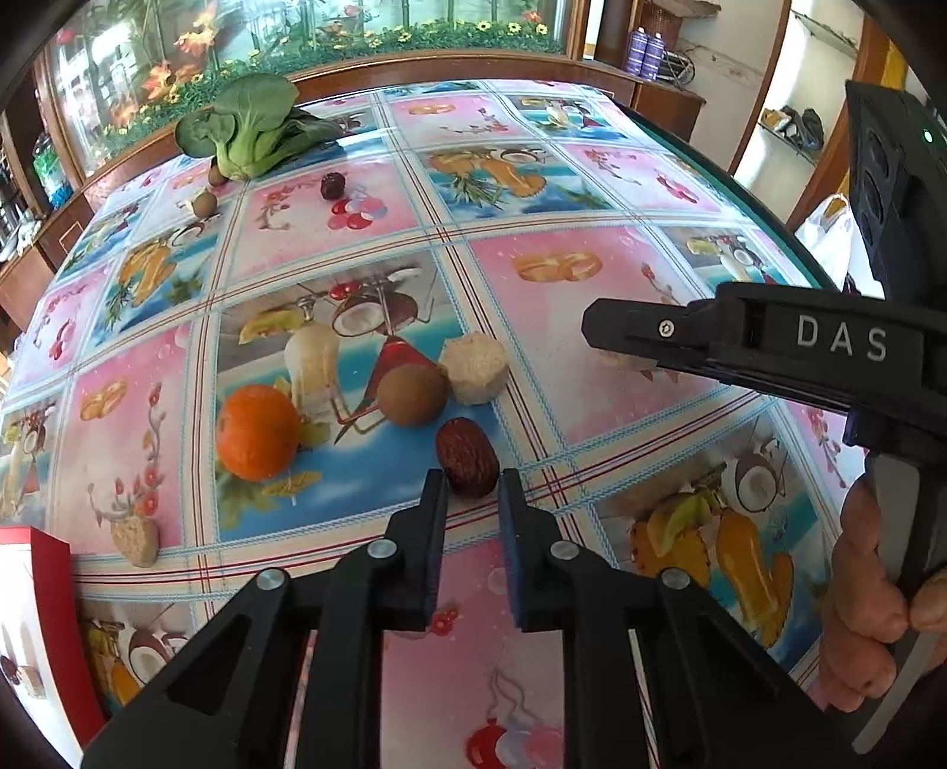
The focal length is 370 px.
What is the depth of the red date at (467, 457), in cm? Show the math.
Real span: about 2.8 cm
Edge pixels: (450, 419), (485, 496)
Span in pixels = sqrt((485 - 450)^2 + (496 - 419)^2) = 85 px
Distance = focal length * real span / span in pixels = 370 * 2.8 / 85 = 12.2 cm
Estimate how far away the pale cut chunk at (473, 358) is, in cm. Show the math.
Real span: about 2.6 cm
Edge pixels: (462, 335), (492, 399)
Span in pixels = sqrt((492 - 462)^2 + (399 - 335)^2) = 71 px
Distance = focal length * real span / span in pixels = 370 * 2.6 / 71 = 13.5 cm
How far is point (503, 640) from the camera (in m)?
0.096
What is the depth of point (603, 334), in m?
0.116
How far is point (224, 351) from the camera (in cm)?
14.8
